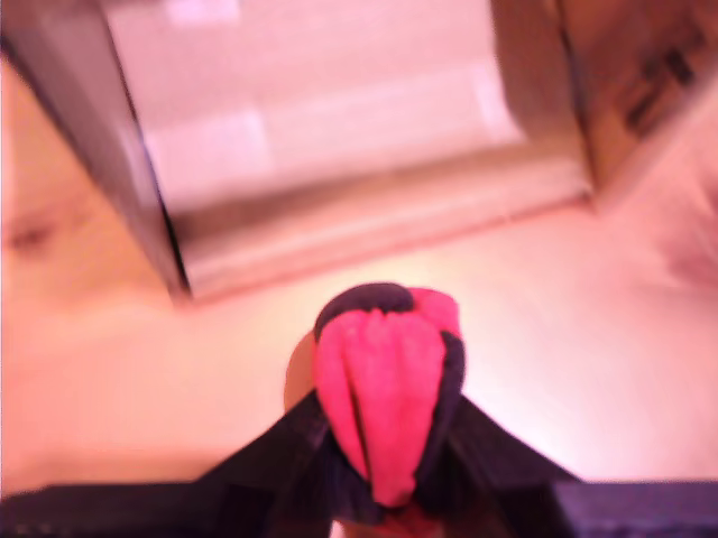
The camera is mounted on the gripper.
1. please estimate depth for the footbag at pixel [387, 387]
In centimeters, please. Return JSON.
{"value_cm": 9.0}
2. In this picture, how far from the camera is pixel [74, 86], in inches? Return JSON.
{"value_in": 3.8}
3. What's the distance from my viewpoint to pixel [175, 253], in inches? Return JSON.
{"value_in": 6.0}
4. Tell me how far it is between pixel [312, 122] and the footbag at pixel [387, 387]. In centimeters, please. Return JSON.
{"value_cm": 9.5}
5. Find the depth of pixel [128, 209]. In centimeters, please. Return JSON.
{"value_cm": 11.6}
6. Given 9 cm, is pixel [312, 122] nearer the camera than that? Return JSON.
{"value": false}
